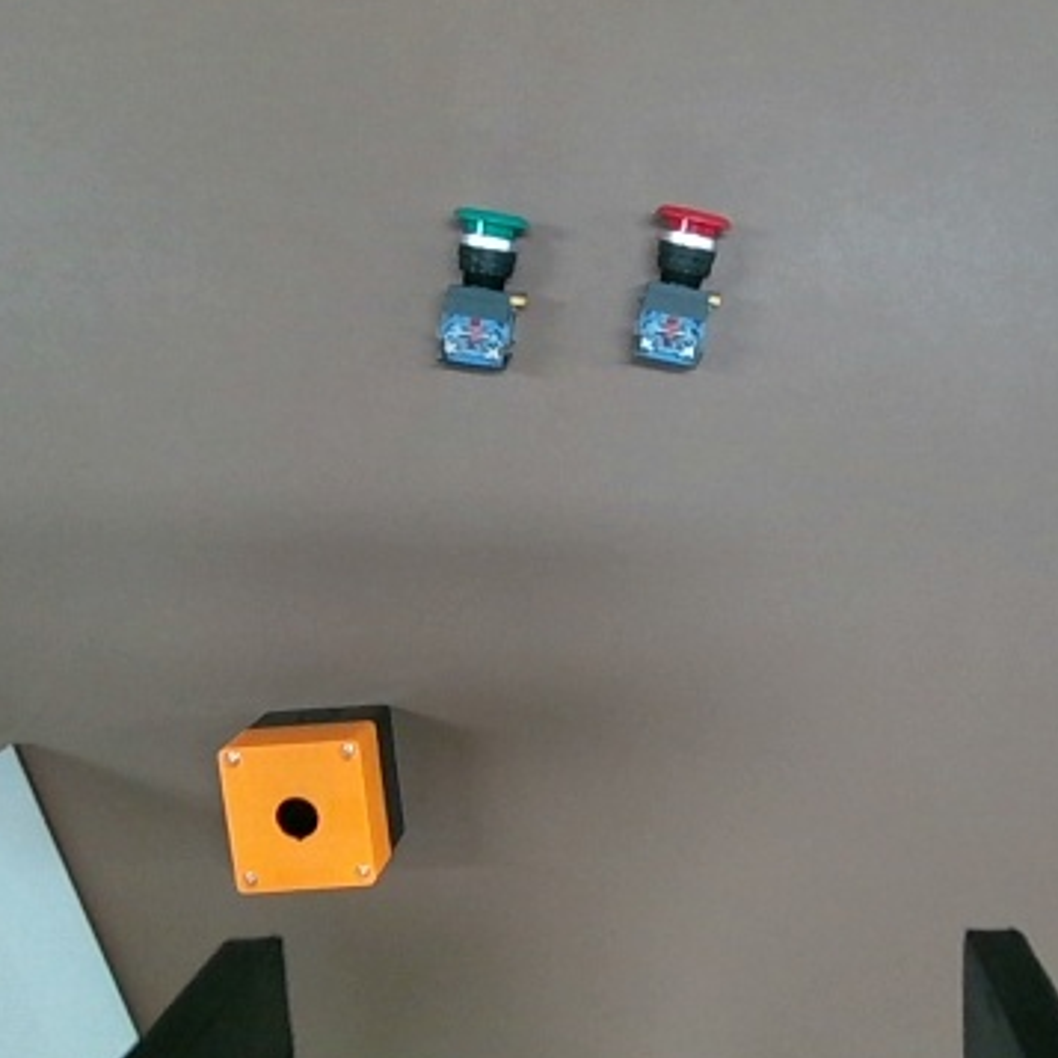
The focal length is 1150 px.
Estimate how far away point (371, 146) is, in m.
0.59
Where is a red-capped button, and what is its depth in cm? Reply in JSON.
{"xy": [691, 220], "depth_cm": 57.5}
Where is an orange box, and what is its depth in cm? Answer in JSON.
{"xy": [312, 795], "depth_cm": 57.7}
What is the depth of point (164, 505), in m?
0.62
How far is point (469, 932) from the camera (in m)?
0.66
